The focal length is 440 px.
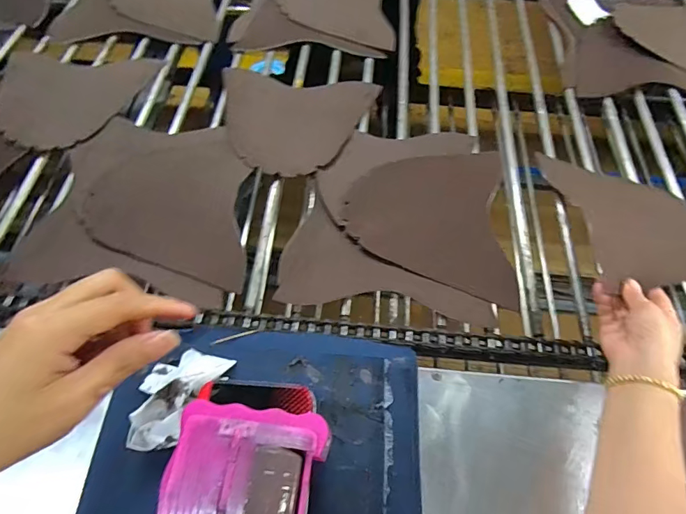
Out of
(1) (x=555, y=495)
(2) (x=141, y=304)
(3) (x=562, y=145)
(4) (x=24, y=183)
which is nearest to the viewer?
(2) (x=141, y=304)

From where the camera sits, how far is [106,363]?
0.23 metres

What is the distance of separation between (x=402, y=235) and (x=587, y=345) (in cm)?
25.2

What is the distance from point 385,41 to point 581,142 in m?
0.38

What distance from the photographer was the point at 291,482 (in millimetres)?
303

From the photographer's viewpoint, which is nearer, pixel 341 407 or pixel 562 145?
pixel 341 407

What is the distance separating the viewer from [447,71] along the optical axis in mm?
755

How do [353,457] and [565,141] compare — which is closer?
[353,457]

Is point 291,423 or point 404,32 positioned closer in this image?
point 291,423

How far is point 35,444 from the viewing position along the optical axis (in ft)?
0.71

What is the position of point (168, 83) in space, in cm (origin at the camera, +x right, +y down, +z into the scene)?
(-29.9, -29.8, 75.2)

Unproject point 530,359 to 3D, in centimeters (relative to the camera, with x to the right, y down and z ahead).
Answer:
(21.6, 11.8, 50.6)

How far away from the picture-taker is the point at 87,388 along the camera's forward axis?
0.23 metres

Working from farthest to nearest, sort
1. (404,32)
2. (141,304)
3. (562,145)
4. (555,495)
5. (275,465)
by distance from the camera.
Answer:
(404,32)
(562,145)
(555,495)
(275,465)
(141,304)

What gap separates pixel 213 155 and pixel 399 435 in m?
0.47

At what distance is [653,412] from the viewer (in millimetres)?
368

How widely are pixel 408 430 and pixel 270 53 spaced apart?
650 mm

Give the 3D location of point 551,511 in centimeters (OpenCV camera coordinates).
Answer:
(19.7, 24.1, 41.5)

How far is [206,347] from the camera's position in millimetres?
472

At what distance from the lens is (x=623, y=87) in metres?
0.73

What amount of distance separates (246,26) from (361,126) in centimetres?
30.3

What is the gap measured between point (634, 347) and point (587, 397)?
0.242 ft

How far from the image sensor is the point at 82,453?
0.42 m
